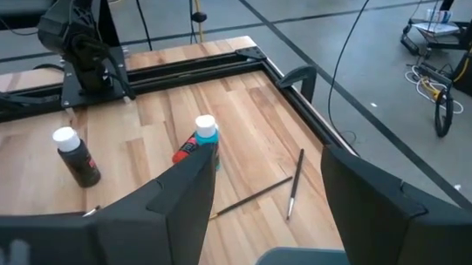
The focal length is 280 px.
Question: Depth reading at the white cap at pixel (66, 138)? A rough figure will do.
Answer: 36 centimeters

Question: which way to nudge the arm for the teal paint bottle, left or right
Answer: left

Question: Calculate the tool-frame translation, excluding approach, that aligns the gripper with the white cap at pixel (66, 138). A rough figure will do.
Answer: 24 centimeters to the left, then 9 centimeters down

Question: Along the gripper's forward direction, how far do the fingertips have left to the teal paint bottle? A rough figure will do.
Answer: 27 centimeters

